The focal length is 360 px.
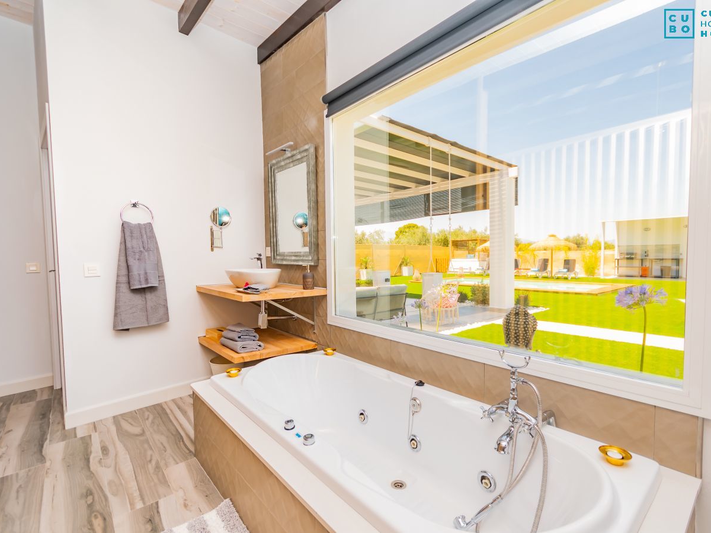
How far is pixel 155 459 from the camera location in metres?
2.13

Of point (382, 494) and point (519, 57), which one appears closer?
point (382, 494)

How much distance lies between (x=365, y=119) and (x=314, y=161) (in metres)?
0.52

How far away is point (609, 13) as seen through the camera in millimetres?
1340

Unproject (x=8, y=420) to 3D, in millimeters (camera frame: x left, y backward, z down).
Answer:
(2494, -2632, 1107)

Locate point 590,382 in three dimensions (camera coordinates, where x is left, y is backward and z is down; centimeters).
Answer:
(-90, -135, 44)

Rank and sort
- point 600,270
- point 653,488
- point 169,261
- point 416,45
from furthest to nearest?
point 169,261 > point 416,45 > point 600,270 > point 653,488

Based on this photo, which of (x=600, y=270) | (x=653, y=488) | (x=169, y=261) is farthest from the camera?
(x=169, y=261)

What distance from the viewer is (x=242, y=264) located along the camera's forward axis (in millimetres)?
3338

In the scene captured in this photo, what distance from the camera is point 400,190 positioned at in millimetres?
2268

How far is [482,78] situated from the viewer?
1768 mm

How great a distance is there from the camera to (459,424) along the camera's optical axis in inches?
63.7

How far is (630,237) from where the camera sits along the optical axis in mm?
1314

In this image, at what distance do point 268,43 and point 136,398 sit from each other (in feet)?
10.3

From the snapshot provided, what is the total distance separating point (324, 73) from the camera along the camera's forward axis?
103 inches

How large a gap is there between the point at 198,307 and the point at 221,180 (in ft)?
3.68

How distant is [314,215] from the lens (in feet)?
9.13

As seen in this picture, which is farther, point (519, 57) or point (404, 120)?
point (404, 120)

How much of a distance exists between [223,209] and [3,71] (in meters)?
2.13

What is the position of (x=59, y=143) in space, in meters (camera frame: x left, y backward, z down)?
(1.98, -2.44, -0.83)

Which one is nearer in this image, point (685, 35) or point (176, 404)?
point (685, 35)

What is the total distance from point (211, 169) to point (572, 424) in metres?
3.10

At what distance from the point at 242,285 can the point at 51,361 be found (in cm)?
213
